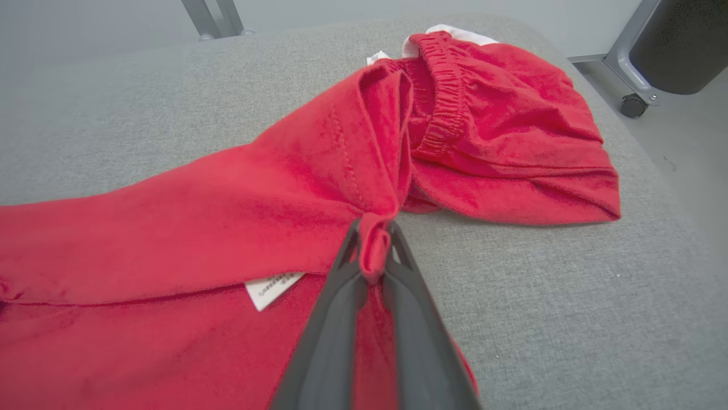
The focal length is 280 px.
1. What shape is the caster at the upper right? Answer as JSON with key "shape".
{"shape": "round"}
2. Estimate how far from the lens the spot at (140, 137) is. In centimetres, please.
The camera is separated from the spot at (140, 137) by 22 centimetres.
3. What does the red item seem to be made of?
It seems to be made of soft fabric.
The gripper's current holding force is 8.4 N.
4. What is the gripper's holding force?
8.4 N
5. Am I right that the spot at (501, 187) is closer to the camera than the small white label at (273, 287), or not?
No.
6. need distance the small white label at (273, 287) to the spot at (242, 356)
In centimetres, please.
Taking depth into account, the small white label at (273, 287) and the spot at (242, 356) are 3 centimetres apart.
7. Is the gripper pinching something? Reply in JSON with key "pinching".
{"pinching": "yes"}
